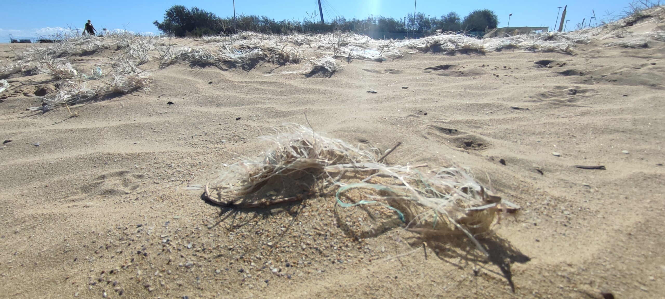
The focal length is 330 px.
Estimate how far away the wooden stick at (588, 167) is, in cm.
131.5
